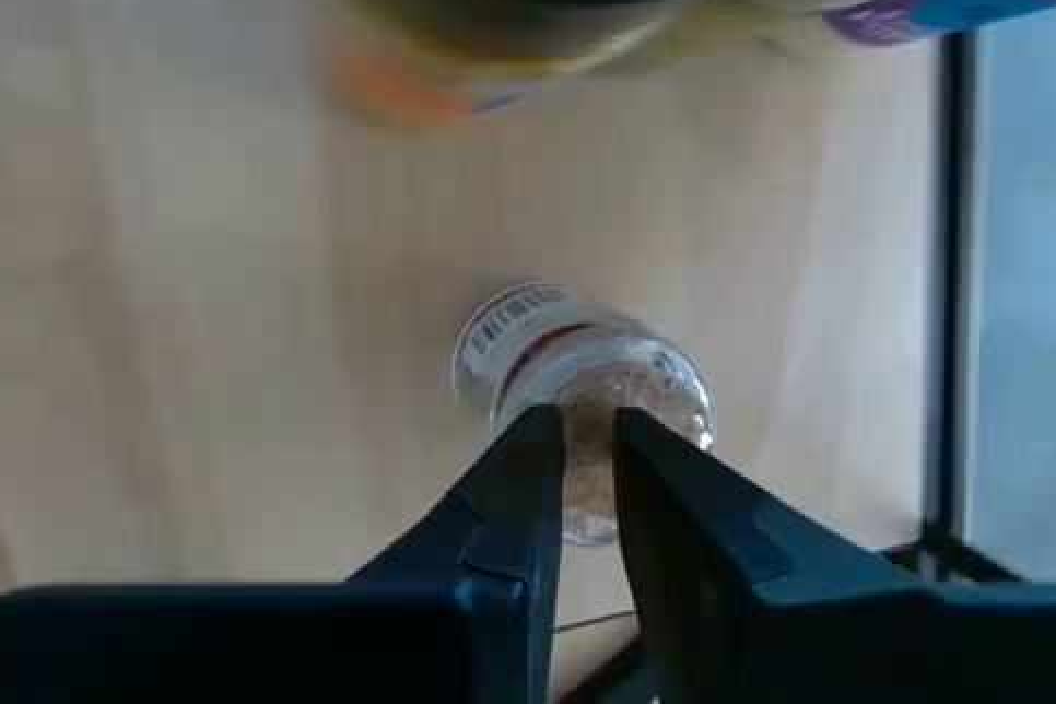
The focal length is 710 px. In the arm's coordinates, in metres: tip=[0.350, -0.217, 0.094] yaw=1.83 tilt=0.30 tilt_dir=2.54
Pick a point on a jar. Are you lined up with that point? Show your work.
Jar: pixel (554, 350)
Where the gripper would land: (572, 419)
Gap right in the image ≈ 0.000 m
Gap up in the image ≈ 0.009 m
Image right, in the arm's axes = (cos(yaw), sin(yaw)) = (cos(1.83), sin(1.83)) = (-0.256, 0.967)
Image up, in the arm's axes = (-sin(yaw), cos(yaw)) = (-0.967, -0.256)
Move = gap right × image right + gap up × image up = 0.000 × (-0.256, 0.967) + 0.009 × (-0.967, -0.256) = (-0.009, -0.002) m
Target = tip + move = (0.350, -0.217) + (-0.009, -0.002) = (0.341, -0.219) m
Length of the move = √((-0.009)² + (-0.002)²) = 0.009 m
Lined up (within 0.02 m)? 0.009 < 0.02, so yes
